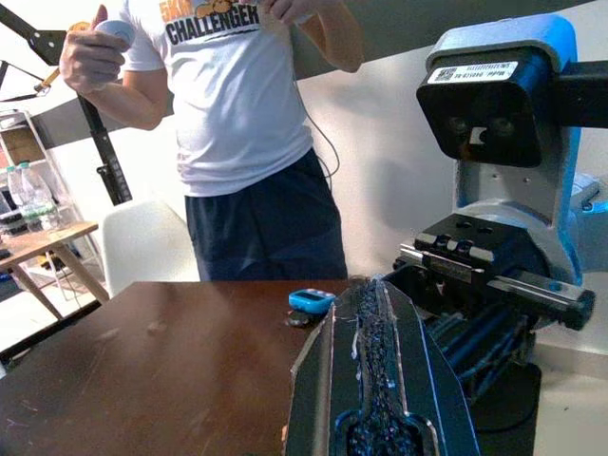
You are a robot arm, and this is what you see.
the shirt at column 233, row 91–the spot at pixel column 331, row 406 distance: 30.6 inches.
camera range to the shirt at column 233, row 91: 30.2 inches.
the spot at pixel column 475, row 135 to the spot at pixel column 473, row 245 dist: 1.7 inches.
